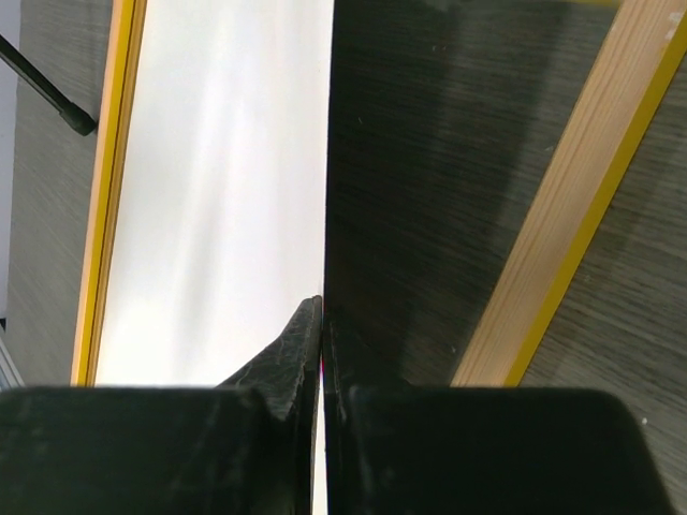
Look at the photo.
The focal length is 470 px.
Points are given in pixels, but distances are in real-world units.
straight-line distance the point at (432, 402) to the point at (202, 31):
30.1 cm.
depth to the point at (432, 402):
3.4 cm.
depth of the point at (183, 223):
30.7 cm.
camera-nearest of the point at (19, 99) and the point at (253, 40):
The point at (253, 40).
the point at (173, 26) distance from lens:
30.0 cm.
measured depth of the point at (235, 330):
27.6 cm.
